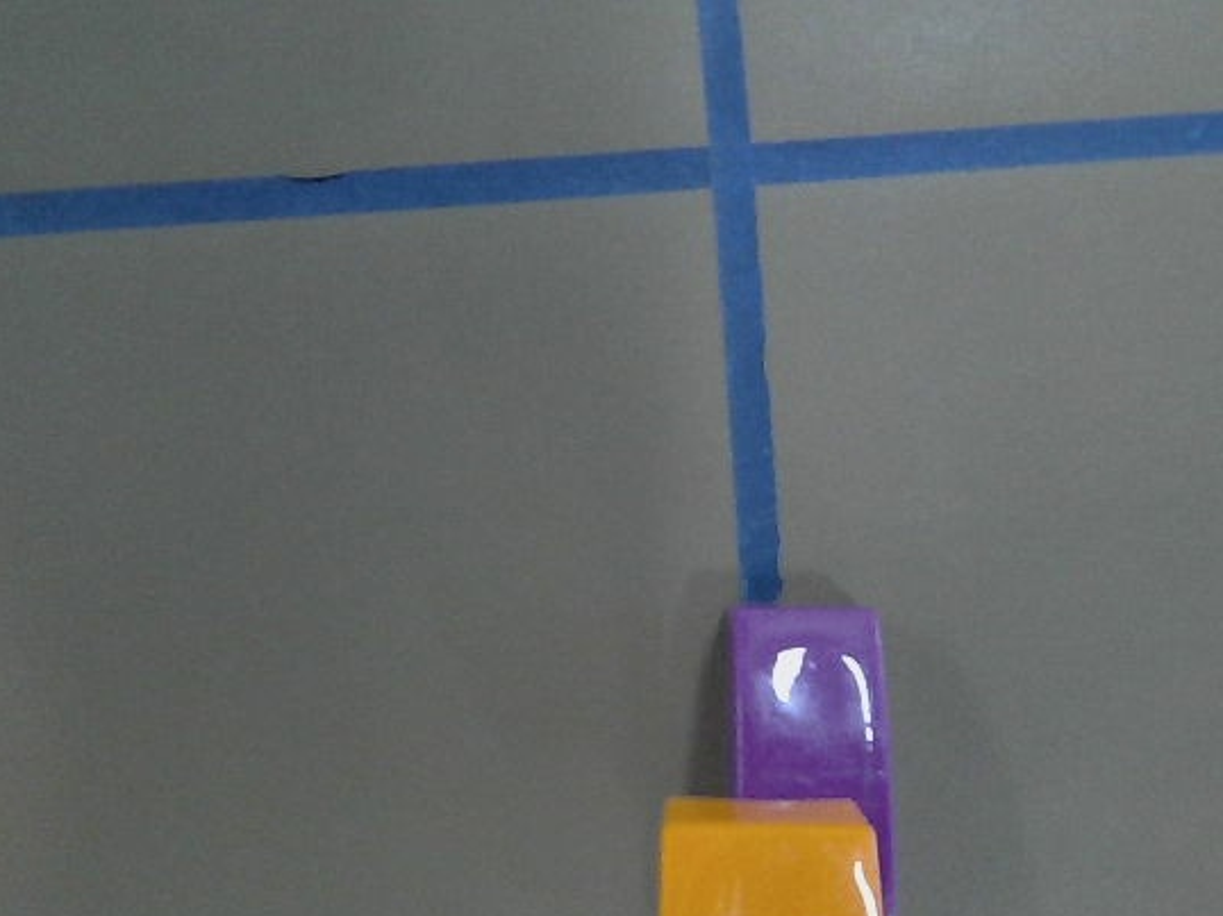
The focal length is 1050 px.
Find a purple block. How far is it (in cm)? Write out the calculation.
Position in the image: (810, 710)
Opposite edges: (734, 777), (887, 773)
Size in pixels = √((887 - 734)² + (777 - 773)²) = 153 px
Actual size ≈ 3.0 cm
Distance = focal length × actual size / size in pixels = 1050 × 3.0 / 153 = 20.6 cm
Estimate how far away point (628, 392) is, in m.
0.239
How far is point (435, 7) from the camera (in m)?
0.240
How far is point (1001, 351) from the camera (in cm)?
24.3
